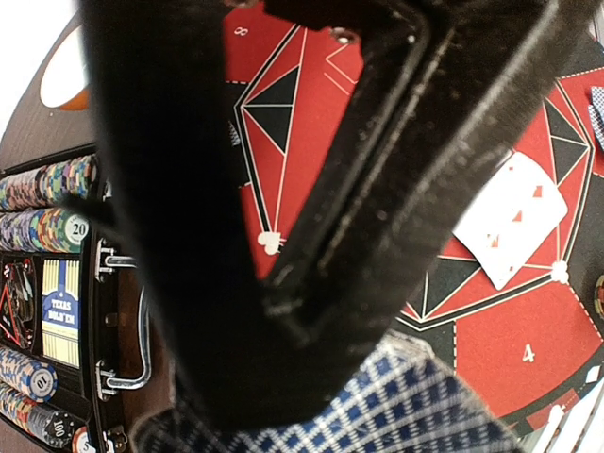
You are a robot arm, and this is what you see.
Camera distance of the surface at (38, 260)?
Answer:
0.226 m
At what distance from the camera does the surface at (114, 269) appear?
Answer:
0.217 m
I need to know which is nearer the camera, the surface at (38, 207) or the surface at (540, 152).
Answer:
the surface at (540, 152)
